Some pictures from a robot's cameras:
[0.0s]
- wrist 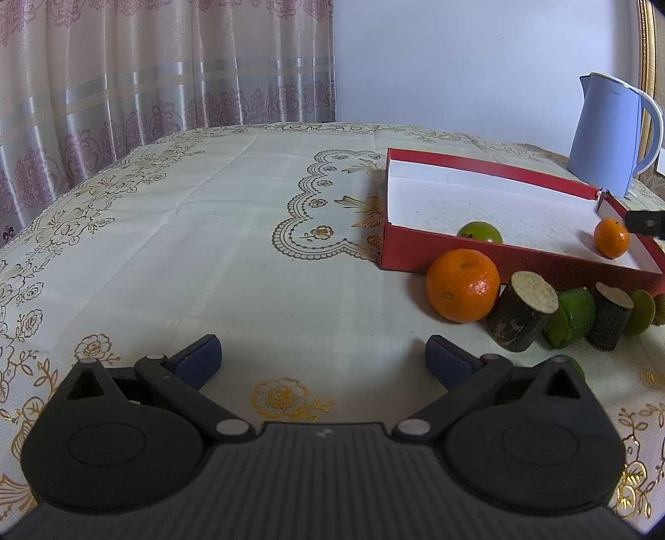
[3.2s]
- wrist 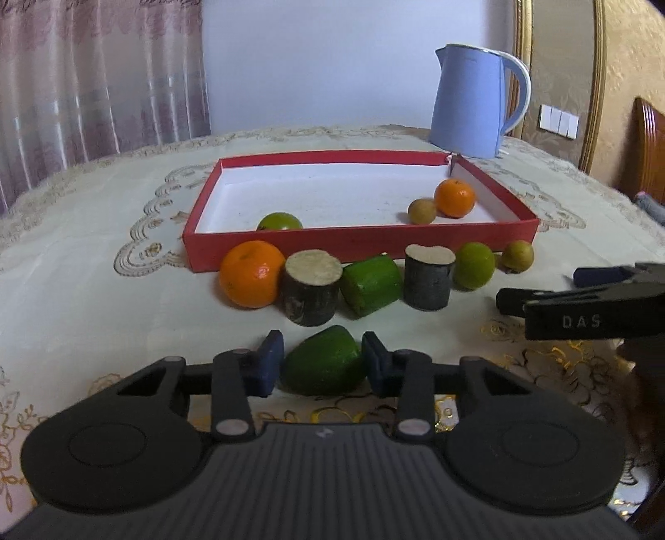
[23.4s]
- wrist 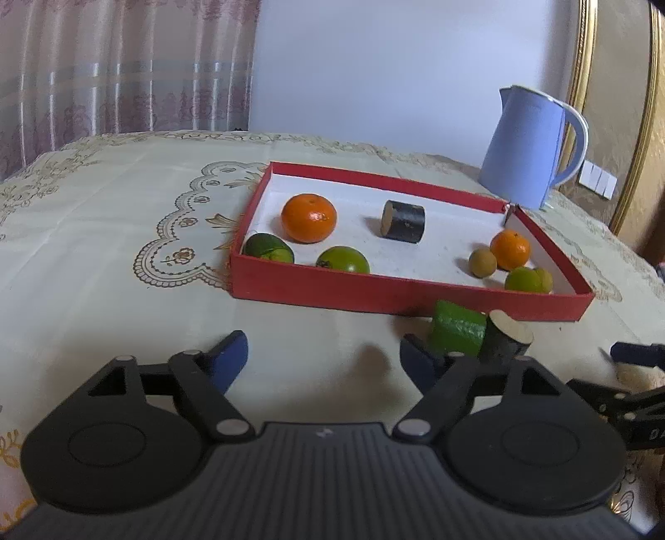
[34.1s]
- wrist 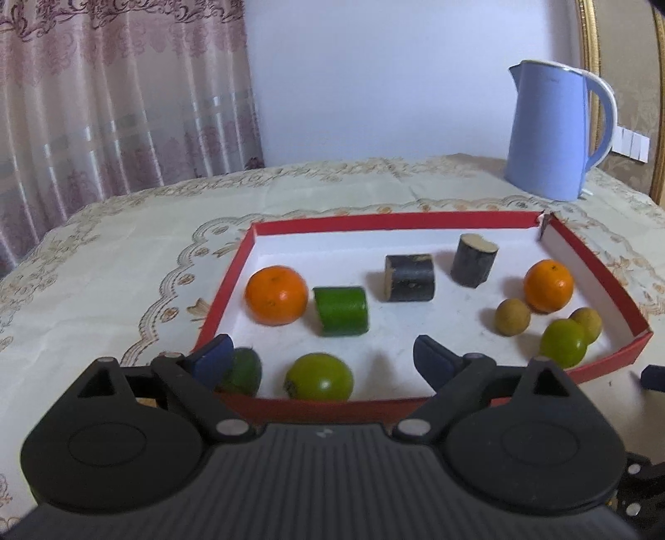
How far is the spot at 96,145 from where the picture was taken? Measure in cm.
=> 62.1
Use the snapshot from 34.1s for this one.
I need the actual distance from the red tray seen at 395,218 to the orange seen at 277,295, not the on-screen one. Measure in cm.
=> 14.4
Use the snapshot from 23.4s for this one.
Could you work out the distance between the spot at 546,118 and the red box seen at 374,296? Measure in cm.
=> 52.8
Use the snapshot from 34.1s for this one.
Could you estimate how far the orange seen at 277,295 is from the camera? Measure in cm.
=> 20.2
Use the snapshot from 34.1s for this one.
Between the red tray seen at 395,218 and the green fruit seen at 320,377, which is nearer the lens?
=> green fruit
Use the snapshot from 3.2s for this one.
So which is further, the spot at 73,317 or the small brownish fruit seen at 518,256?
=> small brownish fruit seen at 518,256
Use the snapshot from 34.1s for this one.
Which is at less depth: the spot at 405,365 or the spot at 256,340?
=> spot at 405,365
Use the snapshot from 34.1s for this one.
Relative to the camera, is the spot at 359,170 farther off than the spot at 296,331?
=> yes
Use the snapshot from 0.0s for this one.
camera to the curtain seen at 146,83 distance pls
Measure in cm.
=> 63.1
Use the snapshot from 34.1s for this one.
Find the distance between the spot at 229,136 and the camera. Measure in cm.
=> 113.8
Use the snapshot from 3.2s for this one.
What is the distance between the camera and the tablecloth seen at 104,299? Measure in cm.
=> 19.3
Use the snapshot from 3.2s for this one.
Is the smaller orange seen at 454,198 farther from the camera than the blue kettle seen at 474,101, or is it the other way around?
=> blue kettle
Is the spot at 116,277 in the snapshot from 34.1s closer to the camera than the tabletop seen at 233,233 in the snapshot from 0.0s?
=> no
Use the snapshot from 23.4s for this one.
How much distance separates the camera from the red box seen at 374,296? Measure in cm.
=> 18.6
